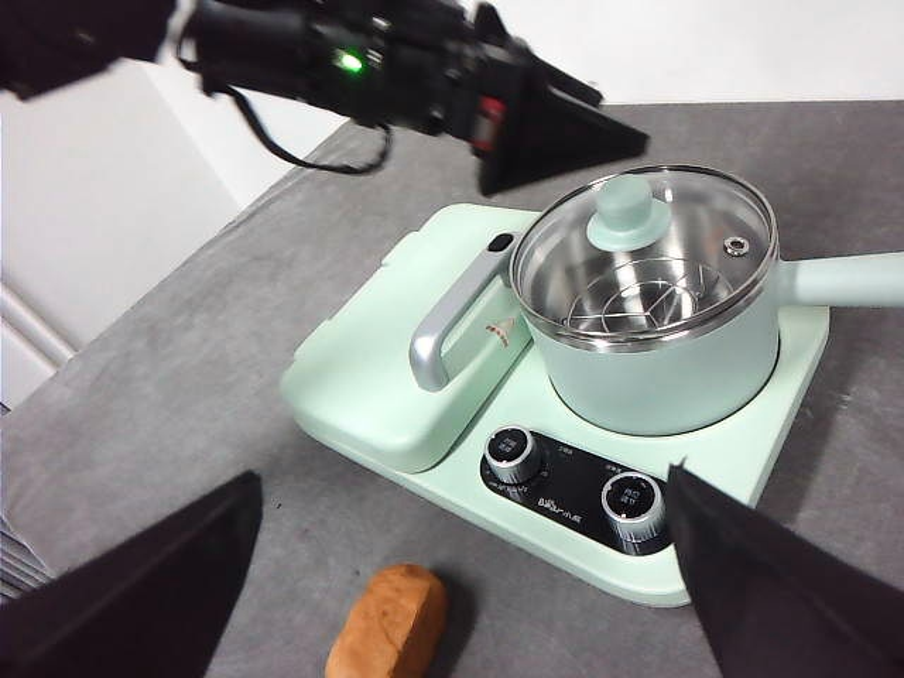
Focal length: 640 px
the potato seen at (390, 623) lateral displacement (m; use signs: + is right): -0.044
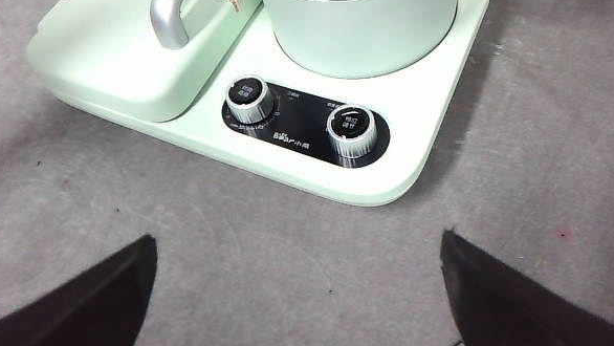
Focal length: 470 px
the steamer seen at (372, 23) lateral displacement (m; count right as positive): 0.050
